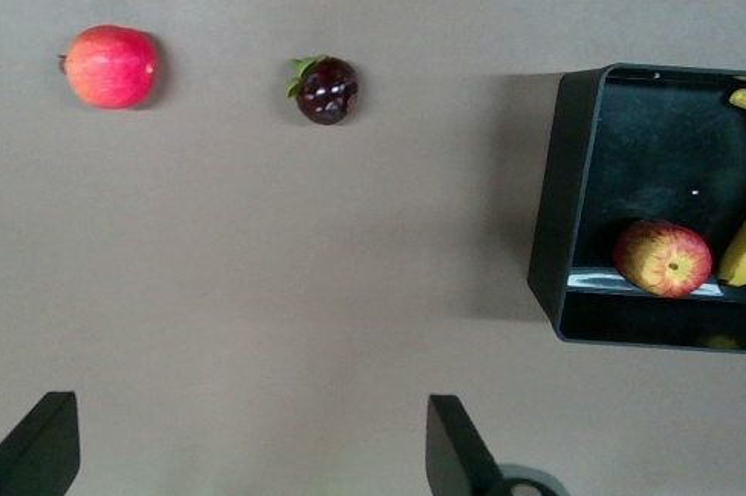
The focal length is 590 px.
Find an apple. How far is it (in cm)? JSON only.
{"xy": [662, 257], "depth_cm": 53.9}
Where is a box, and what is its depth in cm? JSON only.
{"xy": [648, 141], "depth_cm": 57.7}
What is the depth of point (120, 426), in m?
0.680
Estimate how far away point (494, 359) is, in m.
0.641
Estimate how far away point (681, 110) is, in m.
0.568
